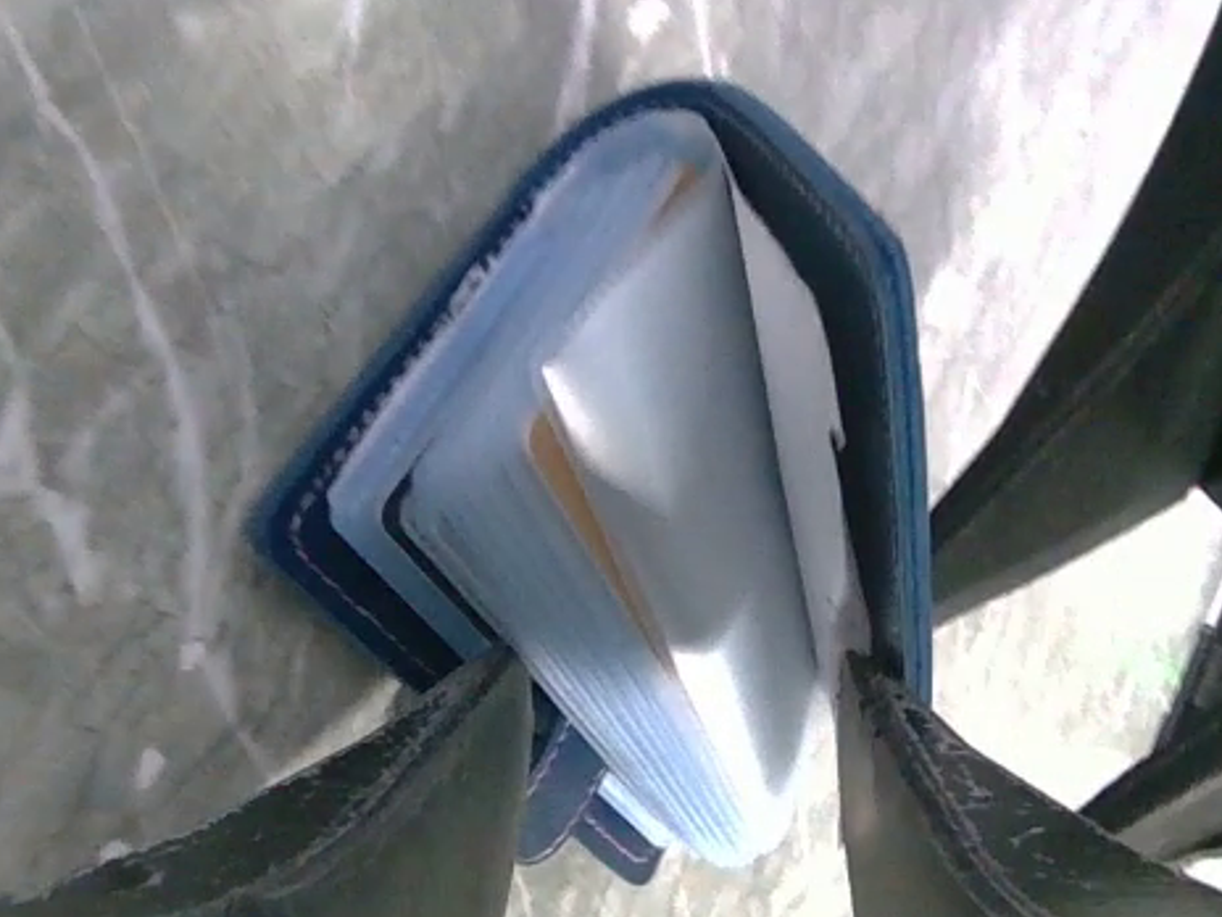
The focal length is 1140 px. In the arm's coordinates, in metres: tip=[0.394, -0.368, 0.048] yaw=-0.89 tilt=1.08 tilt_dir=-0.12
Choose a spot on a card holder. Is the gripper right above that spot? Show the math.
Card holder: at (836, 241)
Going straight down, the gripper lands at: (682, 672)
Gap right in the picture ≈ 0.010 m
Gap up in the picture ≈ 0.055 m
Picture right, in the arm's axes = (cos(yaw), sin(yaw)) = (cos(-0.89), sin(-0.89)) = (0.629, -0.777)
Picture up, in the arm's axes = (-sin(yaw), cos(yaw)) = (0.777, 0.629)
Move = gap right * picture right + gap up * picture up = 0.010 * (0.629, -0.777) + 0.055 * (0.777, 0.629) = (0.049, 0.027) m
Target = tip + move = (0.394, -0.368) + (0.049, 0.027) = (0.443, -0.341) m
Distance to move = sqrt(0.049^2 + 0.027^2) = 0.056 m
Lined up (within 0.02 m)? 0.056 >= 0.02, so no
